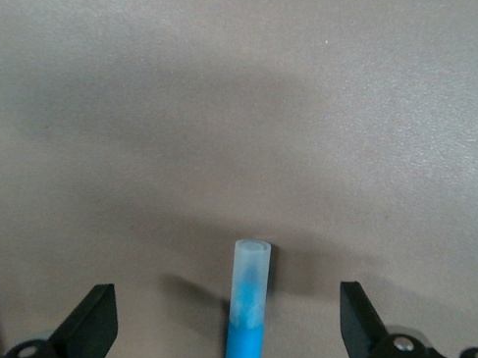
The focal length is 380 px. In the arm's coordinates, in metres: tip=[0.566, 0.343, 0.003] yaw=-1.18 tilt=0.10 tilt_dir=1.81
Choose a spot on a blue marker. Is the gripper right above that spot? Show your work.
Blue marker: at (248, 337)
Where the gripper would land: (228, 289)
Gap right in the image ≈ 0.009 m
Gap up in the image ≈ -0.019 m
Image right, in the arm's axes = (cos(yaw), sin(yaw)) = (cos(-1.18), sin(-1.18)) = (0.381, -0.925)
Image up, in the arm's axes = (-sin(yaw), cos(yaw)) = (0.925, 0.381)
Move = gap right × image right + gap up × image up = 0.009 × (0.381, -0.925) + (-0.019) × (0.925, 0.381) = (-0.014, -0.016) m
Target = tip + move = (0.566, 0.343) + (-0.014, -0.016) = (0.552, 0.327) m
Length of the move = √((-0.014)² + (-0.016)²) = 0.021 m
Lined up (within 0.02 m)? 0.021 ≥ 0.02, so no
